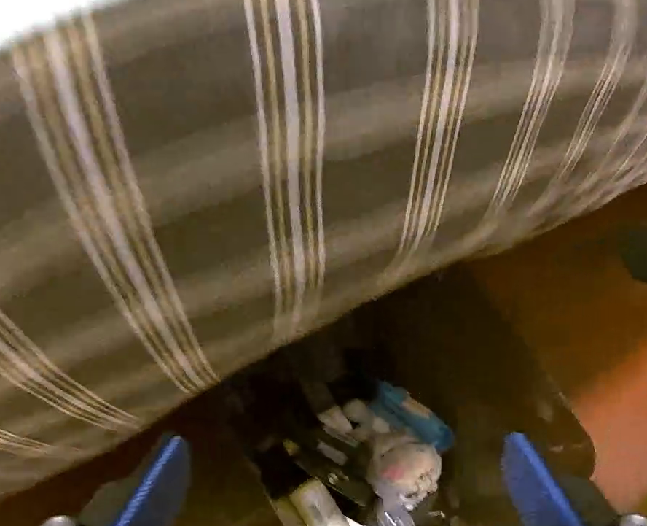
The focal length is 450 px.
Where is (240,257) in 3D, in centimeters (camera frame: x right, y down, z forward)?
(-2.0, -0.1, 10.8)

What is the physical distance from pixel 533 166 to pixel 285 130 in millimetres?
100

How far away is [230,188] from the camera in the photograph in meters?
0.092

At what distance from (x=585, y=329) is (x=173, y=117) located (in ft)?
2.028

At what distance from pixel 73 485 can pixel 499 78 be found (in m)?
0.468

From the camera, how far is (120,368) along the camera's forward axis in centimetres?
12.0

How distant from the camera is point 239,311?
126 millimetres

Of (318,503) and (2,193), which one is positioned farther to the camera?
(318,503)

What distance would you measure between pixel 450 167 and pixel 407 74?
0.037m

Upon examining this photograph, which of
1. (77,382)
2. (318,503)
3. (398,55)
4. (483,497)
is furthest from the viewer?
(483,497)

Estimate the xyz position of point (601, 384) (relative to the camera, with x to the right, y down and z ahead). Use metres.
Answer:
(0.369, 0.153, 0.499)

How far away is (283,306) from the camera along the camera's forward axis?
0.445 ft

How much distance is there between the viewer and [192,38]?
0.066m

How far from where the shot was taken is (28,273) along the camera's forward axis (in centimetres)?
7.7

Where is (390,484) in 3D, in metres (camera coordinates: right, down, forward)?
(0.060, 0.201, 0.371)

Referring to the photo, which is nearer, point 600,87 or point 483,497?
point 600,87

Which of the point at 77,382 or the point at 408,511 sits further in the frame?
the point at 408,511

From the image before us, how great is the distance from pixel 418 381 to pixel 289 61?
1.293 ft

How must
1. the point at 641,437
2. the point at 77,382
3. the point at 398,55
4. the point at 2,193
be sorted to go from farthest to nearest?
the point at 641,437 > the point at 77,382 > the point at 398,55 > the point at 2,193

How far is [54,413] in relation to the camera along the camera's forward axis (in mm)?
121

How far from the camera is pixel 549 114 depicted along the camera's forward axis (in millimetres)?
126

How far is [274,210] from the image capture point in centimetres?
10.2
